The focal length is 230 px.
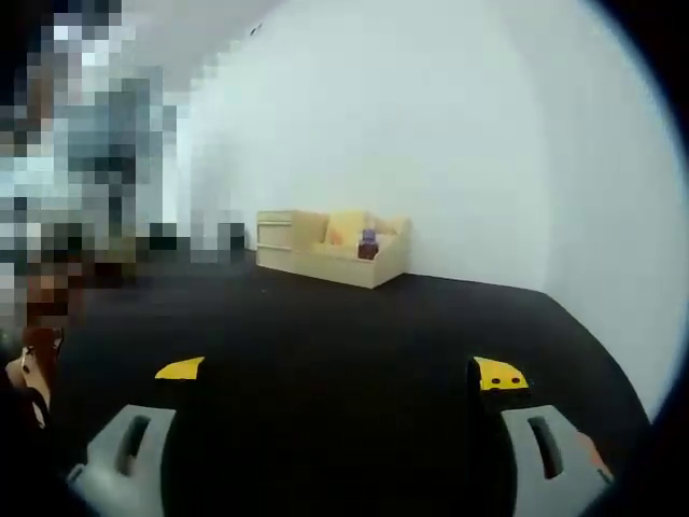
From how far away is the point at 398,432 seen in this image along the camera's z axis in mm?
101

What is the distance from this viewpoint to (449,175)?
19.76 inches

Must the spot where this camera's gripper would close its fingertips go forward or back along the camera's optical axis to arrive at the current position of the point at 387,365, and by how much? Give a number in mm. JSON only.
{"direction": "forward", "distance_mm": 50}

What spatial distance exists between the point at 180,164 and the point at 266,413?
2.111m

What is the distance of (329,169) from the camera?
2.252ft

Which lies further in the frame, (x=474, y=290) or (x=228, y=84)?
(x=228, y=84)

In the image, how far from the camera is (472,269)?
0.502 meters

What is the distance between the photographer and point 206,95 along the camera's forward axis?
3.955 ft

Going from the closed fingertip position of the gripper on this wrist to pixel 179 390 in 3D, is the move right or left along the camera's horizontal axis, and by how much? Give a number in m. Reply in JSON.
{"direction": "left", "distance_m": 0.080}

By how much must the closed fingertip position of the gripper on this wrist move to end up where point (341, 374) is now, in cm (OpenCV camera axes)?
(-1.2, 3.7, 3.7)

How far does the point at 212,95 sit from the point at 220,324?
1.749 meters

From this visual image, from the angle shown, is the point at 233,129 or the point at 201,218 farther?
the point at 201,218

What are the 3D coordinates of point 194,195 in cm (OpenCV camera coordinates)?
(-101.1, -42.7, 127.9)

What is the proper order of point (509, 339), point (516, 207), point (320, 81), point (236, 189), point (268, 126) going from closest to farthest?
point (509, 339) → point (516, 207) → point (320, 81) → point (268, 126) → point (236, 189)

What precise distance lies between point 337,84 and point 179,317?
814 millimetres

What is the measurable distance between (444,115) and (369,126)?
0.223 meters

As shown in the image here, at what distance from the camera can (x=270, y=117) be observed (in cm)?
81.6

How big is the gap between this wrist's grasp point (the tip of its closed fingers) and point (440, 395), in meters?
0.074

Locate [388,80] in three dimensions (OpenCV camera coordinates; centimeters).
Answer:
(14.1, -55.0, 53.7)

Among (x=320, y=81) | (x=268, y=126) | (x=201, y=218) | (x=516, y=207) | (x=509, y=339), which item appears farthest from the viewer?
(x=201, y=218)

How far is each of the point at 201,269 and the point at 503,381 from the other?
0.601 meters

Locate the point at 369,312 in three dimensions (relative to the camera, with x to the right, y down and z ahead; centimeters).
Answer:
(3.7, 7.5, 30.5)

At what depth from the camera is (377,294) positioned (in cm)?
39.0

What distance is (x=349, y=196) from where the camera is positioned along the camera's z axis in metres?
0.661

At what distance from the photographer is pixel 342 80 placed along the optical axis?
2.022ft

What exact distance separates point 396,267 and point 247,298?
34.4cm

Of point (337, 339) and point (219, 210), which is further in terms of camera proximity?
point (219, 210)
